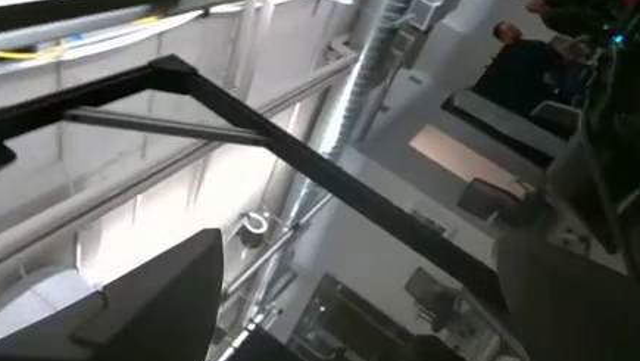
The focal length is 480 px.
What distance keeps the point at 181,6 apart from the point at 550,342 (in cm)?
169.6

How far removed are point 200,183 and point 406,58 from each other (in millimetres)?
2802

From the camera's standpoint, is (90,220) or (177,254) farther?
(90,220)

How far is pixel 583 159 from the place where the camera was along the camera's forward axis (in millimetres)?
355

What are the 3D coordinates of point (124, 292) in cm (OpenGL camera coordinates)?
(-2.9, -1.7, -7.1)

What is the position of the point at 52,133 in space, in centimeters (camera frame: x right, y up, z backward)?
(-155.5, 27.5, -274.2)

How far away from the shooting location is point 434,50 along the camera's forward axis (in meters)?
5.463

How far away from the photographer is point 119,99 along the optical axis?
77.2 centimetres

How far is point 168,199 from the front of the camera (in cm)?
405.6

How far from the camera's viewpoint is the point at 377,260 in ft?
17.299

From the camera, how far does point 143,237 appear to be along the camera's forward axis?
4014 mm

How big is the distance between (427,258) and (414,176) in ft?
16.099

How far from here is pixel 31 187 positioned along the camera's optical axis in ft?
9.188

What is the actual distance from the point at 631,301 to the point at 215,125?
2.459ft

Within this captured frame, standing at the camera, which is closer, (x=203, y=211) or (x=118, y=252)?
(x=118, y=252)

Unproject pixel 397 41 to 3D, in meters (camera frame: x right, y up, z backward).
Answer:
(0.896, 1.595, -5.461)

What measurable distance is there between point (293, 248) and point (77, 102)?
503.1 centimetres

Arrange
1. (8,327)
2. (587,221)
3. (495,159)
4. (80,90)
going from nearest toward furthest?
(587,221) → (80,90) → (8,327) → (495,159)

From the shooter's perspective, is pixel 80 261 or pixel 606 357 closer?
pixel 606 357

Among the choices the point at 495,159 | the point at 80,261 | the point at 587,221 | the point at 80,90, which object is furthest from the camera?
the point at 495,159

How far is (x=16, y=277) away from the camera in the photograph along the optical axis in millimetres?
3060

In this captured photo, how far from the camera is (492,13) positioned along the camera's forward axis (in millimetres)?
5189

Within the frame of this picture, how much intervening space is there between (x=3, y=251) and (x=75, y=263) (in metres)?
0.848
